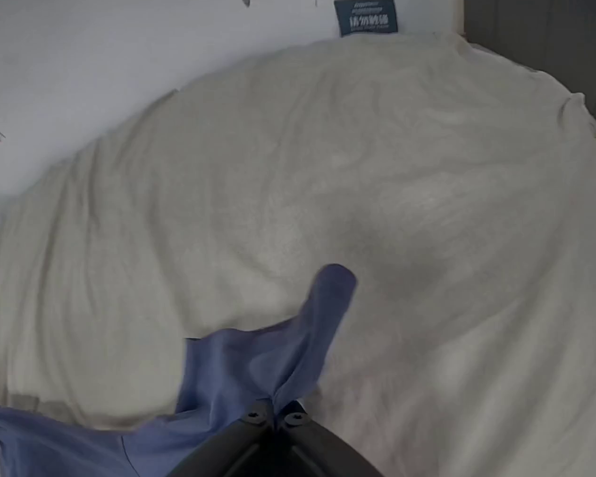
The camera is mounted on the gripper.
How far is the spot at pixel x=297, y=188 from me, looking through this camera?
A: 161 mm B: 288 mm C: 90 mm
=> B: 288 mm
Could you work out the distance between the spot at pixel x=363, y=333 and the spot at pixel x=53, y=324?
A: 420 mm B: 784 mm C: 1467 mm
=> A: 420 mm
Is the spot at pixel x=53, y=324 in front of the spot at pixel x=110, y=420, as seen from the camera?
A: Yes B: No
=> B: No
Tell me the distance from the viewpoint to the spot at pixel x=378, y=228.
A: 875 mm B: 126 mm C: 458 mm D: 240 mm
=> D: 240 mm
